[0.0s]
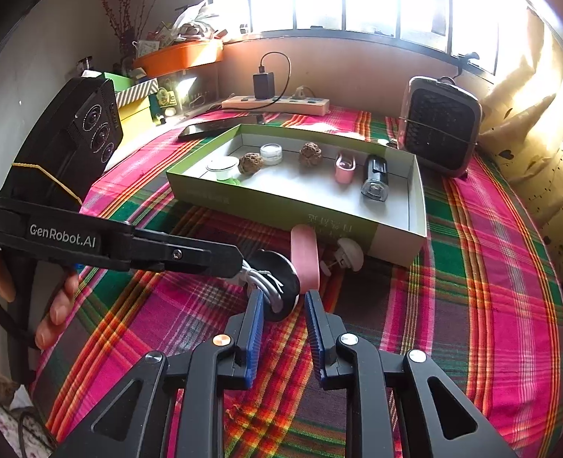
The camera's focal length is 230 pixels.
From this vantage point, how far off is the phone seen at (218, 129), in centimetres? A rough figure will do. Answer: Approx. 36 centimeters.
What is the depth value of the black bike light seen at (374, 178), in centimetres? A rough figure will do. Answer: Approx. 21 centimeters.
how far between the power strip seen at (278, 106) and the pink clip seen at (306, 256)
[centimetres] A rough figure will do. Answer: Approx. 43 centimeters.
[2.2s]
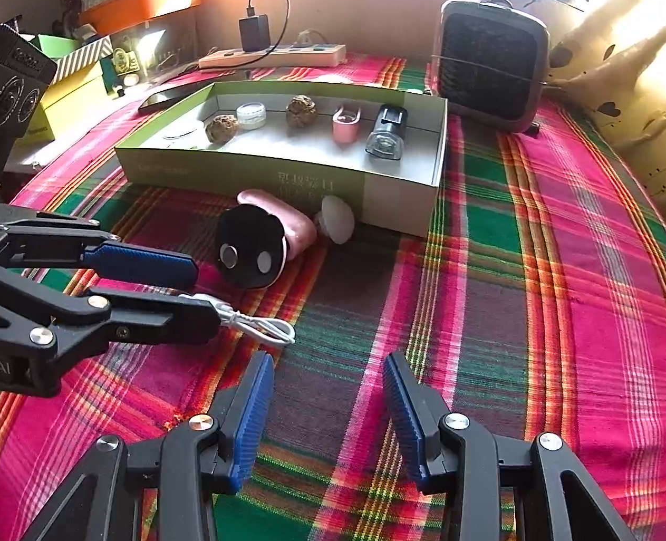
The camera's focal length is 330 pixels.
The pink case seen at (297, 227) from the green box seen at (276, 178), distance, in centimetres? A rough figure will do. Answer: Approx. 4 centimeters.
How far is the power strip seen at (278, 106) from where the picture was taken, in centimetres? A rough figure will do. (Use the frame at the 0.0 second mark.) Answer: Approx. 45 centimeters.
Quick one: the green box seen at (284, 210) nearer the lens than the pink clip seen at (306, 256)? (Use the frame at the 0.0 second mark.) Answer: No.
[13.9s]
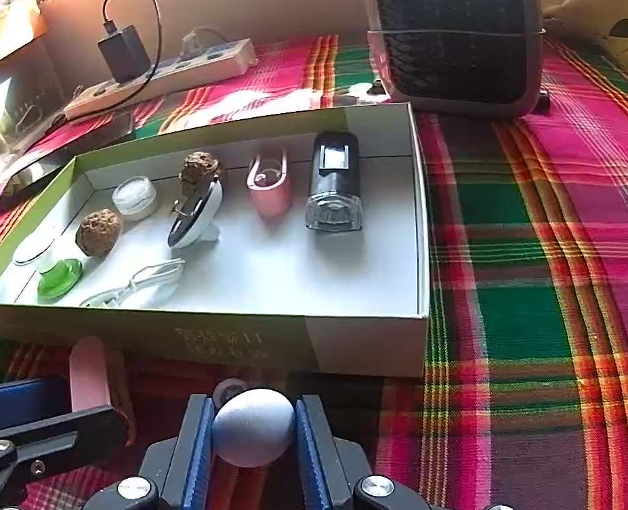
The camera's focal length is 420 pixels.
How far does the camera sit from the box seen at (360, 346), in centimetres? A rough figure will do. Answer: Approx. 13 centimeters.
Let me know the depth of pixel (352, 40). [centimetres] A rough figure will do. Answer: Approx. 46 centimeters.
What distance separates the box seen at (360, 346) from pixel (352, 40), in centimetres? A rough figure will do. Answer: Approx. 44 centimeters.
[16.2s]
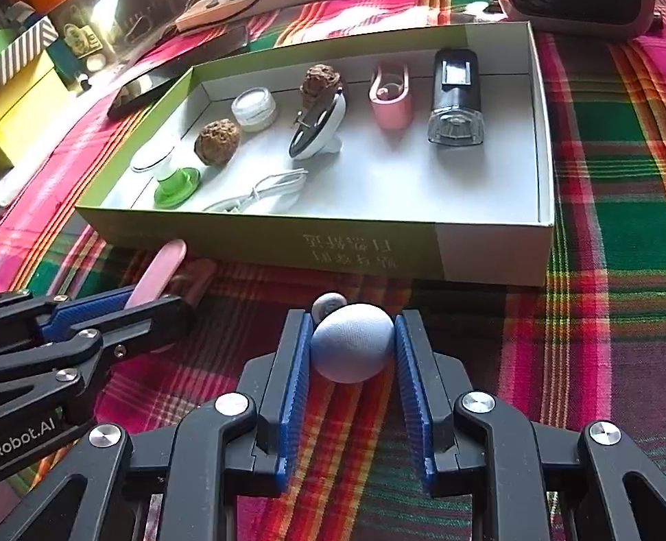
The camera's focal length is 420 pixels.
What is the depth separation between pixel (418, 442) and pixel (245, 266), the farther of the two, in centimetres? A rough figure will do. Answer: Approx. 12 centimeters.
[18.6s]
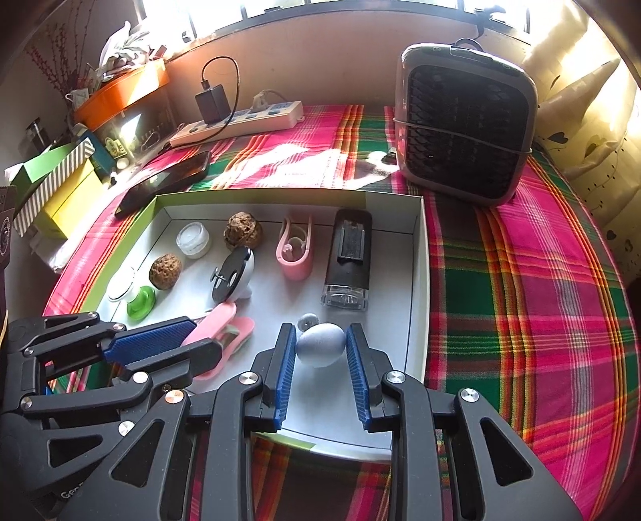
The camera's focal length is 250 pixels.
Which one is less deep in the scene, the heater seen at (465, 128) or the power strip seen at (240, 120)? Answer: The heater.
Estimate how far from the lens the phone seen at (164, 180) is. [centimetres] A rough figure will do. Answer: Approx. 28 centimeters.
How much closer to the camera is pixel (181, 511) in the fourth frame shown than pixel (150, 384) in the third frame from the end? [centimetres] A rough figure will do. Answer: 10 centimeters.
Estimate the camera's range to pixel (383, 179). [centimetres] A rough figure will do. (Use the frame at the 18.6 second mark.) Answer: Approx. 22 centimeters.
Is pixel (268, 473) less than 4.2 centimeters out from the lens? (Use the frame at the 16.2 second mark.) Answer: No.
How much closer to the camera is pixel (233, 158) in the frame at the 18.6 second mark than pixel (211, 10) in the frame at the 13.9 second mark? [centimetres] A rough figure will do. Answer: 23 centimeters.
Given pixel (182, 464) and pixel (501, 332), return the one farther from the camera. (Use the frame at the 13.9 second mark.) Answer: Pixel (501, 332).
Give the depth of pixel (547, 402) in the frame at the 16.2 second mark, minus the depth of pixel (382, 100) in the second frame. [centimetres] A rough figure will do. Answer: -14 centimeters.
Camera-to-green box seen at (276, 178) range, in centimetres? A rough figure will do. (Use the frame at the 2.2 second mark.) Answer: Approx. 18 centimeters.
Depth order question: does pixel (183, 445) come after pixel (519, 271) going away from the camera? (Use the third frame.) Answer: No.
